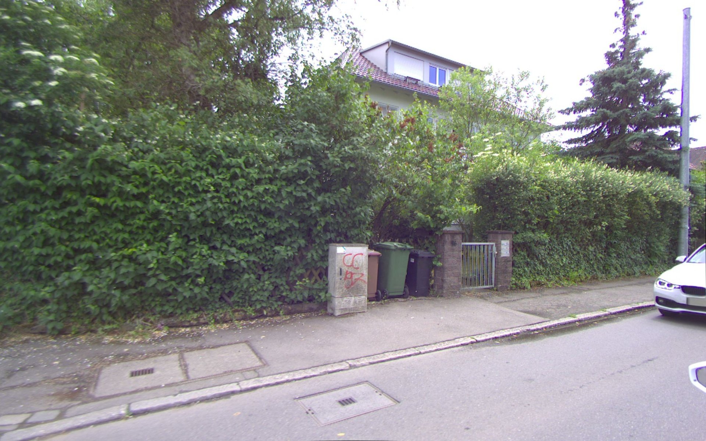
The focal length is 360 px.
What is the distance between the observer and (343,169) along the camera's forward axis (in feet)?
19.8

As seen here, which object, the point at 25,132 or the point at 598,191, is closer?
the point at 25,132

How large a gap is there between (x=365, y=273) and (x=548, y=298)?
160 inches

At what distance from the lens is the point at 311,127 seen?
19.4 ft

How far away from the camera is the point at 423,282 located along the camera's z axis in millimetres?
7473

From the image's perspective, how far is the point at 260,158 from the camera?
554 centimetres

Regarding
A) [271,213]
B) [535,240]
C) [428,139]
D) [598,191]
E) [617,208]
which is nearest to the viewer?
[271,213]

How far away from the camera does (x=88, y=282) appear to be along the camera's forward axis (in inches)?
174

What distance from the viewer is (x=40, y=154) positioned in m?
4.35

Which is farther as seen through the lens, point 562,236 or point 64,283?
point 562,236

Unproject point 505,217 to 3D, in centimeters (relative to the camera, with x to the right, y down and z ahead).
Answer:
(365, -14, 881)

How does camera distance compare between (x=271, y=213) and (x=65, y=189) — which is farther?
(x=271, y=213)

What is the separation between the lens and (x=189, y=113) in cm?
491

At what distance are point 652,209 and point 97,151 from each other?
15.1 meters

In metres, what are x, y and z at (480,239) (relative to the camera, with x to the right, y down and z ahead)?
(3.22, 0.40, 9.32)

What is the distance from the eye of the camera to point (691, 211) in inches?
583

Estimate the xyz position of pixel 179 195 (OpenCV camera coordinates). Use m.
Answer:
(-2.41, -0.36, 4.95)

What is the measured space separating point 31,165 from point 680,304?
10.8 metres

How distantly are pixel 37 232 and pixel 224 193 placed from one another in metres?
2.21

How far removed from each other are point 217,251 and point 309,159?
6.81 feet

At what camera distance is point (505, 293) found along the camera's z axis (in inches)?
313

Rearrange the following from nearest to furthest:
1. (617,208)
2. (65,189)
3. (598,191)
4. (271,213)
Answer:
(65,189) → (271,213) → (598,191) → (617,208)

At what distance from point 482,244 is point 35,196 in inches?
313
